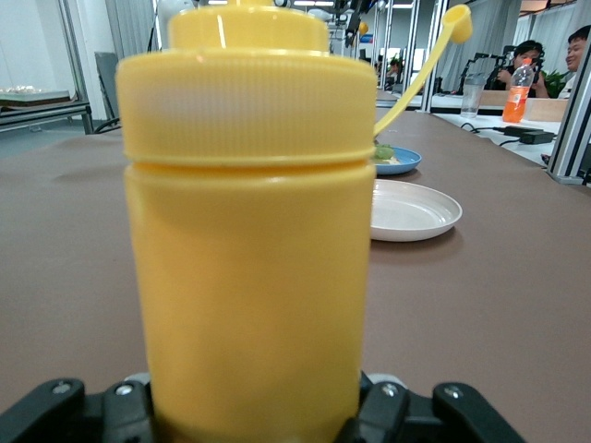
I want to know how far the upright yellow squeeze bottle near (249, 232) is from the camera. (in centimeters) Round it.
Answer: Seen from the camera, the upright yellow squeeze bottle near (249, 232) lies at a depth of 7 cm.
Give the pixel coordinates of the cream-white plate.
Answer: (411, 209)
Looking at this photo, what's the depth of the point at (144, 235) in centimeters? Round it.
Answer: In camera coordinates, the point at (144, 235) has a depth of 8 cm.
